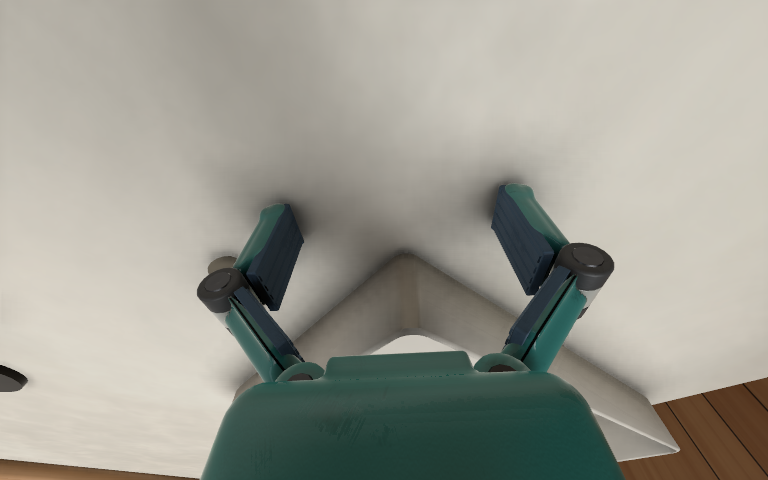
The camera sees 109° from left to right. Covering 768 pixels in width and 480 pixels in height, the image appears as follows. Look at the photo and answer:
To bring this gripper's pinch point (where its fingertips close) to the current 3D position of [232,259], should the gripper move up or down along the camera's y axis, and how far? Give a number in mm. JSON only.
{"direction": "down", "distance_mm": 24}

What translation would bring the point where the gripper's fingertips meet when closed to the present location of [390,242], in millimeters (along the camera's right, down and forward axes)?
(-1, 14, 16)

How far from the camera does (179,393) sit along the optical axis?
296 mm

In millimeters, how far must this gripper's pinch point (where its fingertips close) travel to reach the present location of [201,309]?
156

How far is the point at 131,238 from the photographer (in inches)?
5.86

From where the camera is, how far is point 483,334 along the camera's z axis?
0.489 ft

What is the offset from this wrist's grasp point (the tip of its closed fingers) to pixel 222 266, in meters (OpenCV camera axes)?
(-0.093, 0.027, 0.016)

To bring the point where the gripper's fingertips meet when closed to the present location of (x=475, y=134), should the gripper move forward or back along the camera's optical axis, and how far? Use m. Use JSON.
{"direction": "back", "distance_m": 0.024}

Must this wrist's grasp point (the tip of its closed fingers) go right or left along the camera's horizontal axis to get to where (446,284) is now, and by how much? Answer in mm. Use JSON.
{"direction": "right", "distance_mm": 30}

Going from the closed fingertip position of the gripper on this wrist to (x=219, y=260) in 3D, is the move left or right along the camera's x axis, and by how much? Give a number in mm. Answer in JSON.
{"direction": "left", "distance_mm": 97}

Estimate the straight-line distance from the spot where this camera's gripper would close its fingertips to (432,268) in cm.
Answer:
4.2

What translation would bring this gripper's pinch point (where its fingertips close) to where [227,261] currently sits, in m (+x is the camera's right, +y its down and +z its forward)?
(-0.092, 0.025, 0.019)

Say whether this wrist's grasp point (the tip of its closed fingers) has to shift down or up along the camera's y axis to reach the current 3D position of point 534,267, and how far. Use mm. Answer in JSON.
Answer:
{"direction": "down", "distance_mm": 22}

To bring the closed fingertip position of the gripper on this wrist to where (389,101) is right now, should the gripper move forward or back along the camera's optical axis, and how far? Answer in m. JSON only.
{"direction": "back", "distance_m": 0.032}

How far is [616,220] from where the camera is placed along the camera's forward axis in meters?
0.142

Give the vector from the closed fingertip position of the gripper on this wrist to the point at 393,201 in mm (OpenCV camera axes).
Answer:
(0, -6, -2)

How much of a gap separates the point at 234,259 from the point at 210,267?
0.012 m

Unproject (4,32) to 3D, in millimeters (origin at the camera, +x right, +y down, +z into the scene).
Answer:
(-123, -67, 90)
